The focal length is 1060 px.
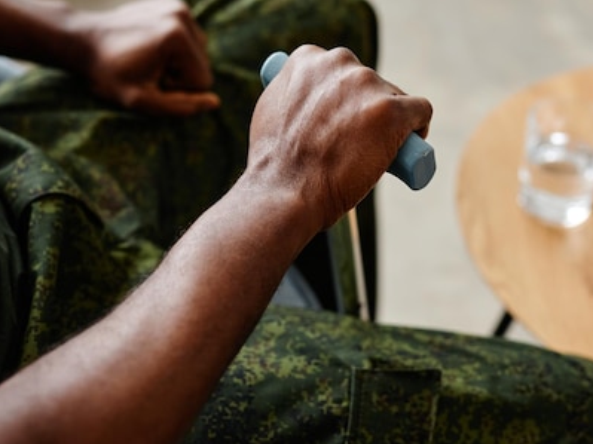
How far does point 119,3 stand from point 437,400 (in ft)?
4.42

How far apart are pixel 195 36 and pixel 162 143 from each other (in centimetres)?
11

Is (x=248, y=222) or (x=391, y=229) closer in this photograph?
(x=248, y=222)

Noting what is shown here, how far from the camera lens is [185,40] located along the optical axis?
3.25ft

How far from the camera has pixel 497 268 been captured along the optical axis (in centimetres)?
104

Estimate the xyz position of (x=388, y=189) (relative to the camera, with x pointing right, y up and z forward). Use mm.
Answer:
(146, 52, 1683)

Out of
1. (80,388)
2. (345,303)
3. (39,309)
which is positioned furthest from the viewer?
(345,303)

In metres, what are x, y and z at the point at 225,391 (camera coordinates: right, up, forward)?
(-0.05, -0.12, 0.77)

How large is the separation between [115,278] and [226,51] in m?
0.31

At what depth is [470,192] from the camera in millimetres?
1108

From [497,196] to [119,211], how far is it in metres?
0.41

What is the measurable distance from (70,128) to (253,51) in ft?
0.67

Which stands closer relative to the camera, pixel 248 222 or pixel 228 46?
pixel 248 222

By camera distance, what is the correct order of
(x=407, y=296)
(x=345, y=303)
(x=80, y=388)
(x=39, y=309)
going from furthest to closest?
(x=407, y=296)
(x=345, y=303)
(x=39, y=309)
(x=80, y=388)

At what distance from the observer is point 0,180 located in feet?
2.75

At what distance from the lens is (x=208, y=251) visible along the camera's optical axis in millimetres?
632

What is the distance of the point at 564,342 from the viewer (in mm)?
979

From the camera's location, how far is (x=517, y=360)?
838 millimetres

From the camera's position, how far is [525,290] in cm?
102

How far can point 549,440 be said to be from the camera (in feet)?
2.62

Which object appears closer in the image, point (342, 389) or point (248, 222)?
point (248, 222)

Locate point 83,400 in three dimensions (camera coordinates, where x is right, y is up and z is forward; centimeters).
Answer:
(-12, -10, 57)

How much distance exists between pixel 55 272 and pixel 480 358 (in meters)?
0.33
